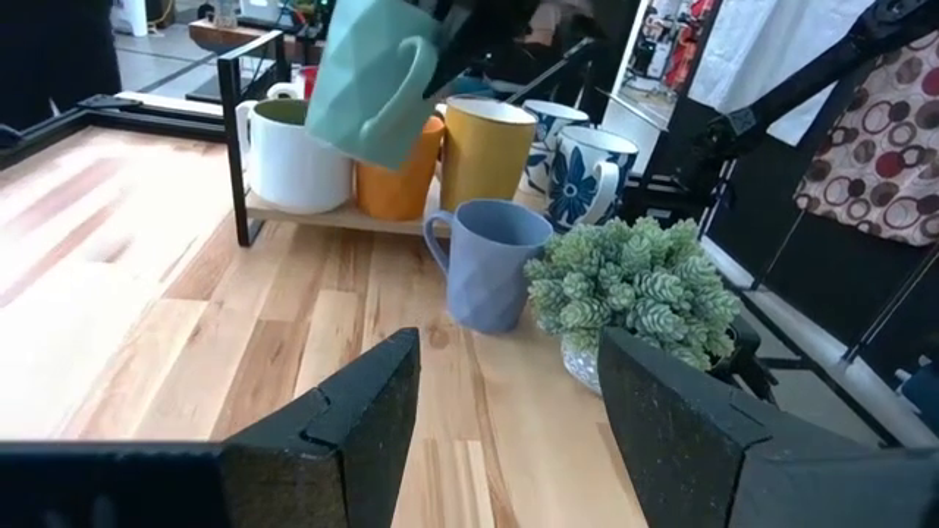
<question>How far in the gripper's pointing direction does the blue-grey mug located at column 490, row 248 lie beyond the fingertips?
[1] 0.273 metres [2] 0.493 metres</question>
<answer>[1] 0.273 metres</answer>
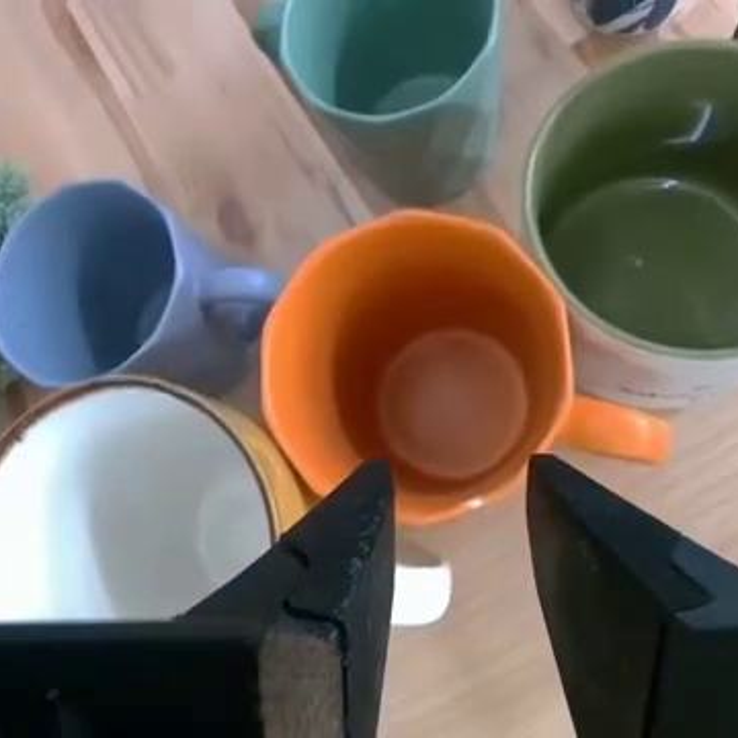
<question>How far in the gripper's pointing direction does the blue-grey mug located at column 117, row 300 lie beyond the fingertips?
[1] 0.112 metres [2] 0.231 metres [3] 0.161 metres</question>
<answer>[2] 0.231 metres</answer>
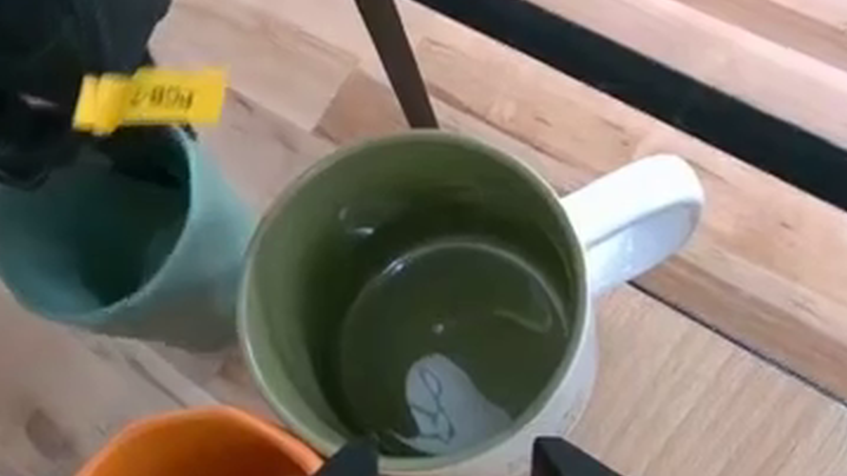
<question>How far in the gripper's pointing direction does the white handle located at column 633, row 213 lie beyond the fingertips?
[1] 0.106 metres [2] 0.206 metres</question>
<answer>[1] 0.106 metres</answer>
